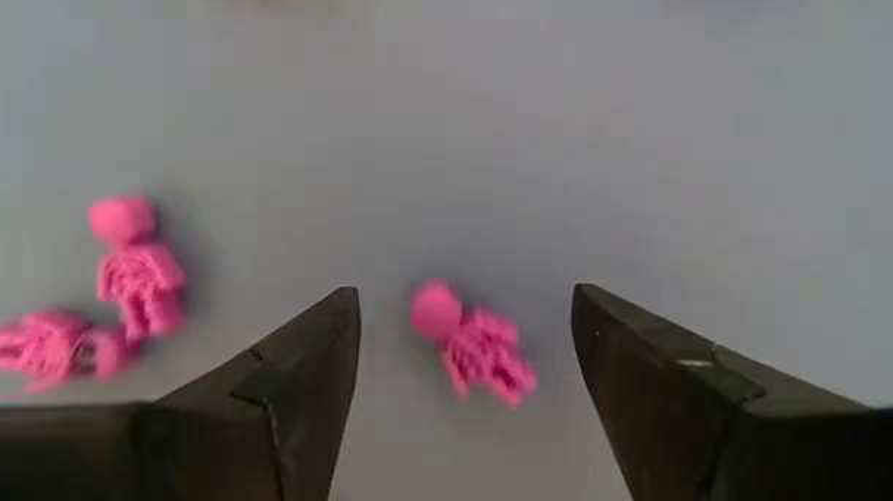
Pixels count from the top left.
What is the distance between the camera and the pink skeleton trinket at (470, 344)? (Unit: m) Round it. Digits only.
0.11
